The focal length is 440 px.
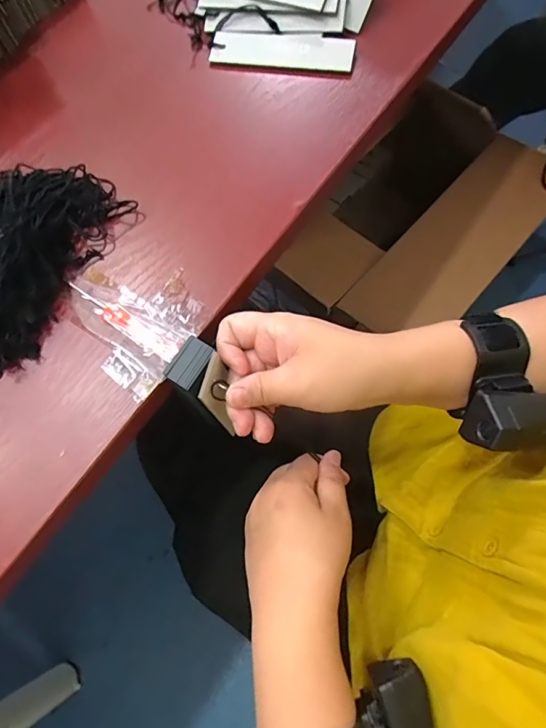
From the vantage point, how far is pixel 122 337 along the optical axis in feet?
0.997

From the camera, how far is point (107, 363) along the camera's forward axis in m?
0.300

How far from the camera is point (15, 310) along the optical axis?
0.296m

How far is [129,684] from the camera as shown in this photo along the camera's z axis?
3.046 ft

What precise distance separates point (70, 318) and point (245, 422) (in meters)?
0.147

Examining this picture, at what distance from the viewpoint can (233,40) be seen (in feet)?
1.328

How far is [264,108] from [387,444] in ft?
1.141

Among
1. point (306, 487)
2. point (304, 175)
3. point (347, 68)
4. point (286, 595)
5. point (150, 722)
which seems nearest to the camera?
point (286, 595)

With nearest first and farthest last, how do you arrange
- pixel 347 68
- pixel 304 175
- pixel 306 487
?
pixel 306 487
pixel 347 68
pixel 304 175

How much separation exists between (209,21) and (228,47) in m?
0.039

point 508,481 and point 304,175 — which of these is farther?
point 304,175

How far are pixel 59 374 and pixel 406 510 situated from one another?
0.299 meters

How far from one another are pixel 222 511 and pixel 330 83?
41.7 centimetres

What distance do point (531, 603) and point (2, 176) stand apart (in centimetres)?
42.4

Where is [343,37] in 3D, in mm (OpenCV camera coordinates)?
(63, -292, 396)

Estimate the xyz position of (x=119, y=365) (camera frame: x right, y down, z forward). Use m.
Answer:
(-0.104, 0.001, 0.298)

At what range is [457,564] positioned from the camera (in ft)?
1.005

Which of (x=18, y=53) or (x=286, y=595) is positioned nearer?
(x=286, y=595)

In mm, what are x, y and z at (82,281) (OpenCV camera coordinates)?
(-139, -61, 324)

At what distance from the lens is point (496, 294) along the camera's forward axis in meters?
1.292

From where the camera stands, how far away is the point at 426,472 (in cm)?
39.8

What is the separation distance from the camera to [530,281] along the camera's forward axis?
1.279m

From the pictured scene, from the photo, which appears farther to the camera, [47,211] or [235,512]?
[235,512]
